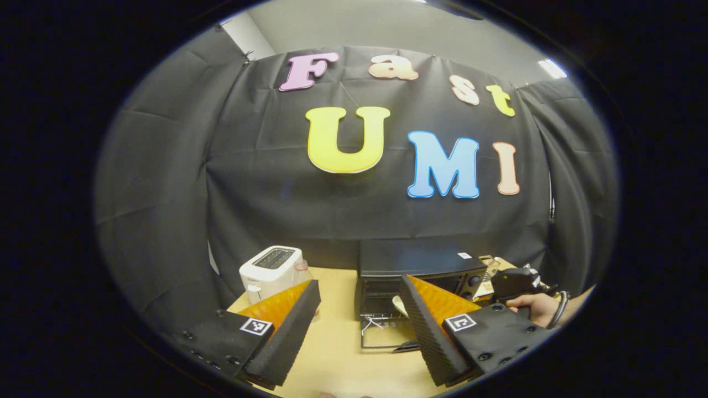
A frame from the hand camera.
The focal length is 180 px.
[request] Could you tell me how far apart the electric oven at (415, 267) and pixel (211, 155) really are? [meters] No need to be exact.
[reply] 0.95
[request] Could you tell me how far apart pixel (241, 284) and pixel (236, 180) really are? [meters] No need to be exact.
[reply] 0.62
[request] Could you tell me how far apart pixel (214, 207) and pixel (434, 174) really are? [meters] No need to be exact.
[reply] 0.99
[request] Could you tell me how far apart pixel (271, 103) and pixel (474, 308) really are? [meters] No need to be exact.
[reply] 0.95
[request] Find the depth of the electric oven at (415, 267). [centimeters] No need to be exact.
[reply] 40
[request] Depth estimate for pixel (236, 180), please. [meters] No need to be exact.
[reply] 0.64
